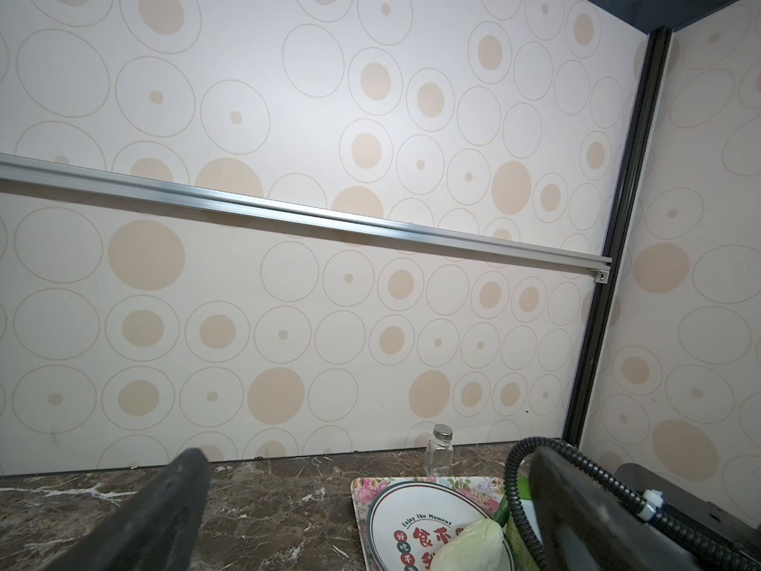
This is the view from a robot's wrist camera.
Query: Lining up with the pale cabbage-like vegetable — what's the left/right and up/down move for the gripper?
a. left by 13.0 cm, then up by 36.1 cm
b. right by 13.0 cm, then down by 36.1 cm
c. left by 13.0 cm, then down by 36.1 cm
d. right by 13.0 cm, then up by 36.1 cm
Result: b. right by 13.0 cm, then down by 36.1 cm
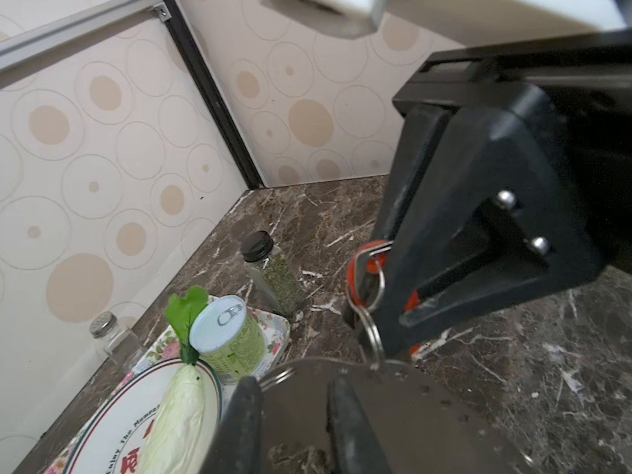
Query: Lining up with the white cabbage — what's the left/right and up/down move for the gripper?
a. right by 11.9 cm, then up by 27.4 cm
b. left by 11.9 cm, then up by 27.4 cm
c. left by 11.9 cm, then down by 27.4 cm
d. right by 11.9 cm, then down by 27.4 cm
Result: c. left by 11.9 cm, then down by 27.4 cm
